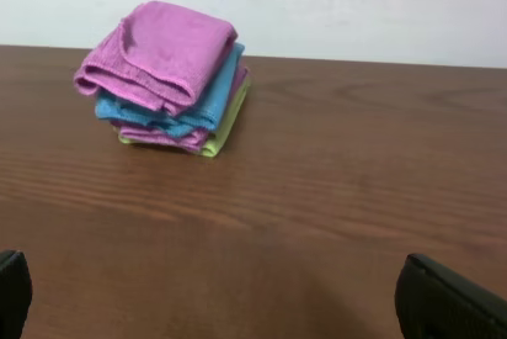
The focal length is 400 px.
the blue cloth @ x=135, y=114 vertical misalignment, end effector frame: down 8.0 cm
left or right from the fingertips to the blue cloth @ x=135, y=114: left
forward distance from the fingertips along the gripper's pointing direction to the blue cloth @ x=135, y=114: 27.5 cm
